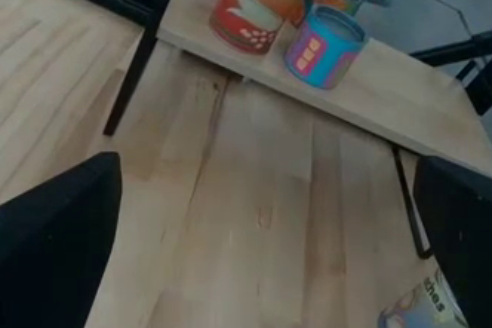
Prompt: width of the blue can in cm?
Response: 5.8 cm

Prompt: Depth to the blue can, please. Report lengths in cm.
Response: 45.2 cm

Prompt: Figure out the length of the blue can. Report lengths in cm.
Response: 8.3 cm

